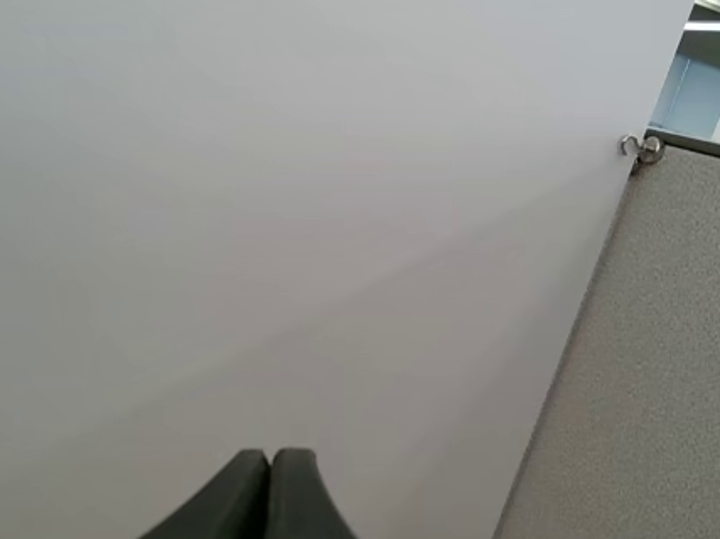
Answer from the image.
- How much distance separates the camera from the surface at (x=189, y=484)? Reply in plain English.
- It's roughly 0.503 m from the lens.
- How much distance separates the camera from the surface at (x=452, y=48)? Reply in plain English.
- It's roughly 0.446 m from the lens.
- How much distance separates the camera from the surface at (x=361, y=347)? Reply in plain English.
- It's roughly 0.507 m from the lens.
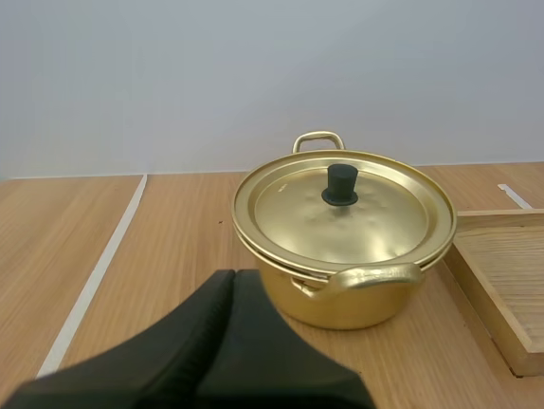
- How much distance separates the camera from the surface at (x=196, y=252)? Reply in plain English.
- It's roughly 0.354 m from the lens.
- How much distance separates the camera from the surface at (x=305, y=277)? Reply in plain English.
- It's roughly 0.223 m from the lens.
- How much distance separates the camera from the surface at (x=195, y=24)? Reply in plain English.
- It's roughly 0.401 m from the lens.
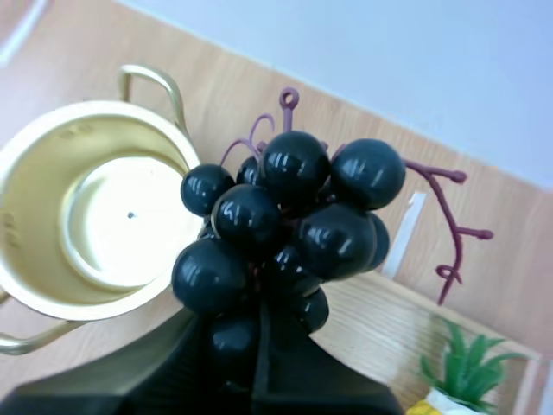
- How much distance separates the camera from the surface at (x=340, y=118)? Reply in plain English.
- It's roughly 0.340 m from the lens.
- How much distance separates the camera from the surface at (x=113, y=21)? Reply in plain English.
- It's roughly 0.361 m from the lens.
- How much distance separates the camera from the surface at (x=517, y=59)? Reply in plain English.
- It's roughly 0.352 m from the lens.
